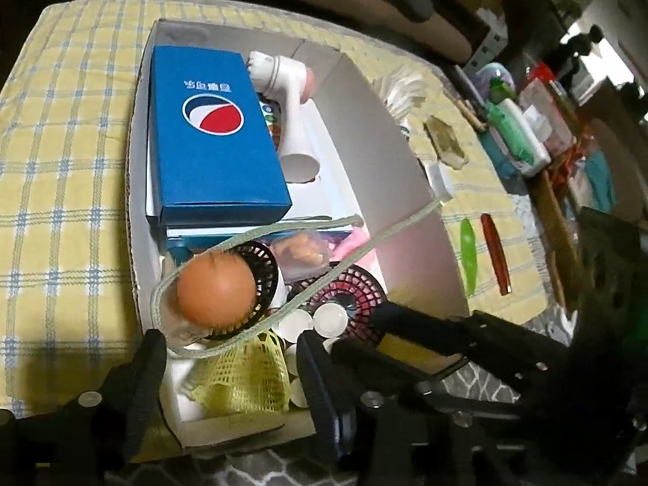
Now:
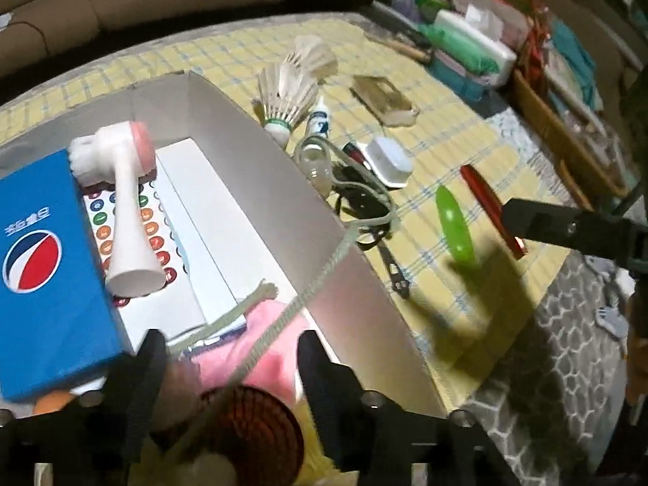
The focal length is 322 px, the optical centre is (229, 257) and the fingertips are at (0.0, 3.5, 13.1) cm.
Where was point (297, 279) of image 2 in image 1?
[373, 224]
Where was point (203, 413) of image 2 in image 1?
[328, 275]
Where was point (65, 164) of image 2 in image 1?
[243, 64]
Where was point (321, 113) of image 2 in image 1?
[406, 129]
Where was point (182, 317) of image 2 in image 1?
[312, 209]
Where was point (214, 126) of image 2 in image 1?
[343, 100]
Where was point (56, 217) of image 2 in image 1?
[236, 96]
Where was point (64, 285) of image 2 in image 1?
[246, 143]
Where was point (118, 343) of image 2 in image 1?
[288, 199]
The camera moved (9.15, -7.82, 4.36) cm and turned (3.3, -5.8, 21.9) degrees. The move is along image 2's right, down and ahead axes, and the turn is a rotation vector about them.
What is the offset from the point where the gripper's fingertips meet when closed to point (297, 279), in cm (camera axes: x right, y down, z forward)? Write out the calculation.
Same point in image 1: (373, 224)
Lens distortion: too large to triangulate
Estimated depth ≈ 20.4 cm
Right of the camera = (x - centre x) × depth / focal length = (297 - 229) × 20.4 / 322 = 4.3 cm
Down from the camera = (y - centre y) × depth / focal length = (279 - 257) × 20.4 / 322 = 1.4 cm
Offset = (right, down, depth) - fingertips = (4.3, 1.4, 20.4) - (0.0, 3.5, 13.1) = (4.3, -2.1, 7.3) cm
Is that point where the fingertips would close? no
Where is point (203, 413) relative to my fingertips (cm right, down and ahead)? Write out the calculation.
Same point in image 1: (328, 275)
Lens distortion: too large to triangulate
Estimated depth ≈ 13.7 cm
Right of the camera ≈ -1.2 cm
Down from the camera ≈ 7.3 cm
Offset = (right, down, depth) - fingertips = (-1.2, 7.3, 13.7) - (0.0, 3.5, 13.1) = (-1.2, 3.8, 0.6) cm
Is that point where the fingertips would close? no
